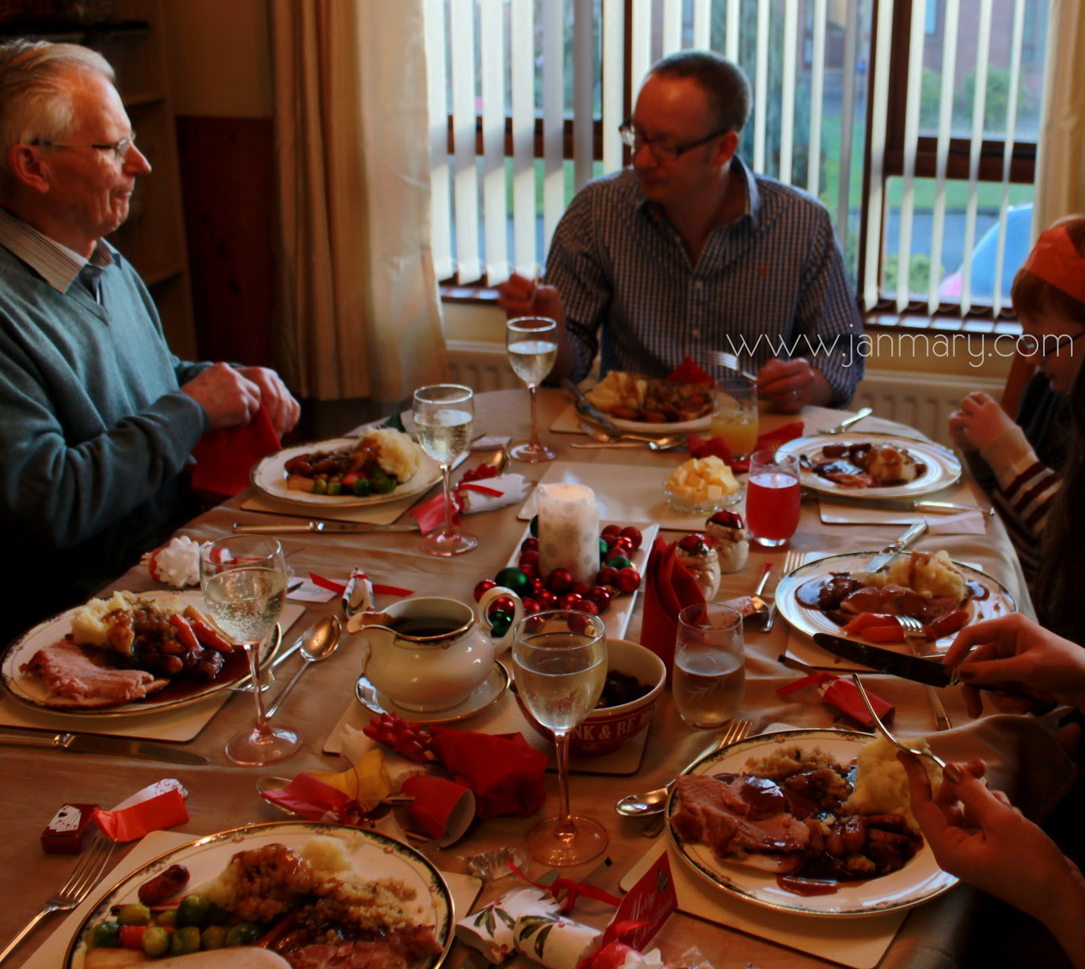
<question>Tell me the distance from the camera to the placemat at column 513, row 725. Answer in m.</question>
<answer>1.52 meters.</answer>
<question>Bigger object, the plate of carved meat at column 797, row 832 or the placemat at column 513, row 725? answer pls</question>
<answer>The placemat.</answer>
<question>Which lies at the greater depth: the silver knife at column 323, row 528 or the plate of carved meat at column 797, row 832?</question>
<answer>The silver knife.</answer>
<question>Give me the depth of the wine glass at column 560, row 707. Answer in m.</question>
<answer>1.34 meters.</answer>
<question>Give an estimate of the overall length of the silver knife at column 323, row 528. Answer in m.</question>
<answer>0.22 meters.</answer>
